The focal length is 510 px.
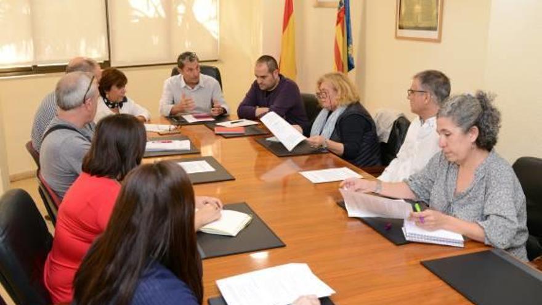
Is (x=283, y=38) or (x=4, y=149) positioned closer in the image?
(x=4, y=149)

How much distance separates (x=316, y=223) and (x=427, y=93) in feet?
3.76

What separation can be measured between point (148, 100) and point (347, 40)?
2302 millimetres

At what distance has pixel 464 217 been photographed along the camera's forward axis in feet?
6.47

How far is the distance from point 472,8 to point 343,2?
4.54 ft

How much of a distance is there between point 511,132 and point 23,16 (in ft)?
13.8

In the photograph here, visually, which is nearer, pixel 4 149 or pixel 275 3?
pixel 4 149

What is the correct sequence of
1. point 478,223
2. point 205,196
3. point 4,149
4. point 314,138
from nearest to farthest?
point 478,223
point 205,196
point 314,138
point 4,149

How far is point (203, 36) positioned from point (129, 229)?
4.84m

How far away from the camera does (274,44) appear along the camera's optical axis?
5.43 meters

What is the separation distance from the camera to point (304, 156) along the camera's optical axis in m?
3.02

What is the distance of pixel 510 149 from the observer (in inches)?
110

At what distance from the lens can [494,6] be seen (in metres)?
2.71

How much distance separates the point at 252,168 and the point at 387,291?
4.54 ft

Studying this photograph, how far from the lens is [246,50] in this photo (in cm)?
593

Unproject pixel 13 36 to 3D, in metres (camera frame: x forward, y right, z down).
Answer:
(4.65, -2.35, -1.06)

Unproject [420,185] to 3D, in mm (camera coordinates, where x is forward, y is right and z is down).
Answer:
(2275, 667, 149)

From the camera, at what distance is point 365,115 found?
3.28 metres

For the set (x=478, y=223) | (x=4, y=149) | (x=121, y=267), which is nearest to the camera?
(x=121, y=267)

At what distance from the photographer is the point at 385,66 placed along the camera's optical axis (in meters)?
4.19

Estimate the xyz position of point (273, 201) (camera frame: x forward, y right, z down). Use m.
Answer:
(2.26, 0.01, 0.22)

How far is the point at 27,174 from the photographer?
4984 mm

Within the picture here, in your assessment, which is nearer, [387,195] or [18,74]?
[387,195]
